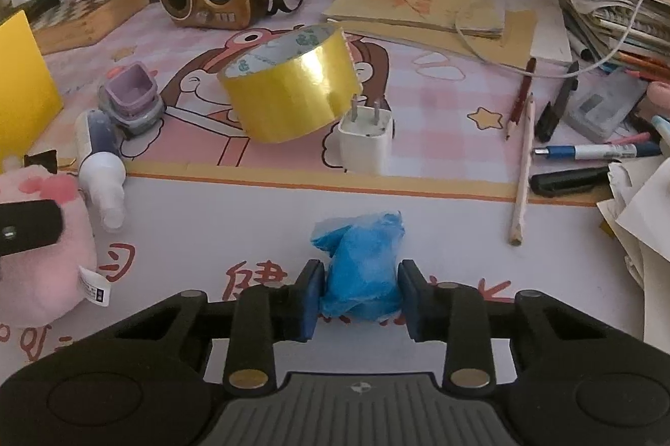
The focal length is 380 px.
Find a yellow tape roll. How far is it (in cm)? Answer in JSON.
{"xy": [288, 88], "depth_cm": 19.1}
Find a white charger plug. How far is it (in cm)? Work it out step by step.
Position in the image: (366, 142)
Opposite edges: (359, 173), (368, 105)
Apparent span = √((368 - 359)² + (173 - 105)²) = 69 px
Real span ≈ 3.8 cm
Distance = focal length × real span / apparent span = 380 × 3.8 / 69 = 20.9 cm
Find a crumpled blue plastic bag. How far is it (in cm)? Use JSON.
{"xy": [363, 252], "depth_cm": 13.5}
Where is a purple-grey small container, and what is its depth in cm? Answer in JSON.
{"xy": [130, 97], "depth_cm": 23.5}
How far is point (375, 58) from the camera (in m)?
0.306
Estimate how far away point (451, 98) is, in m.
0.262
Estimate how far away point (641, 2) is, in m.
0.241
